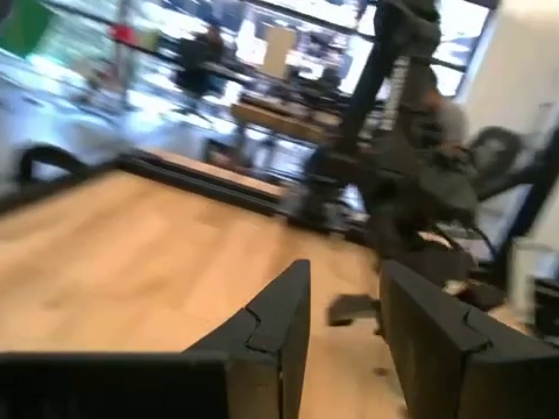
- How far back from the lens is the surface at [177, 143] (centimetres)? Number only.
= 350.2
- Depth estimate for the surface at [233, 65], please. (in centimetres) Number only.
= 359.0
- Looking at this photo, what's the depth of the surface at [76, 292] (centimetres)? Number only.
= 38.9
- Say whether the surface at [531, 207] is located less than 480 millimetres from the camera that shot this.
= no
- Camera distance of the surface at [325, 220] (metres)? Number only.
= 0.683
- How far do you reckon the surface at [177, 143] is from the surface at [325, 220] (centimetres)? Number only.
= 305.1
